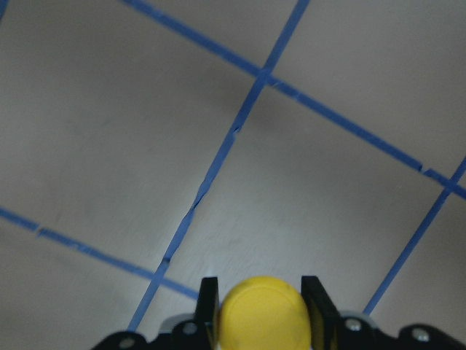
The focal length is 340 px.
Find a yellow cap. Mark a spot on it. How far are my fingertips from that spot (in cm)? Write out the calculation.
Where the fingertips would meet: pixel (259, 298), depth ≈ 16.0 cm
Yellow cap: pixel (264, 316), depth ≈ 13.3 cm
Forward = object depth - fingertip depth = 13.3 - 16.0 = -2.7 cm
Right of the fingertips ≈ 0.0 cm
Down from the fingertips ≈ -0.2 cm
Distance = sqrt(forward^2 + right^2 + down^2) = sqrt((-2.7)^2 + 0.0^2 + (-0.2)^2) = 2.7 cm
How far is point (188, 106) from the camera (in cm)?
33.4
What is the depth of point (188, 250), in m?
0.37
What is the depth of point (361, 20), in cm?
33.0
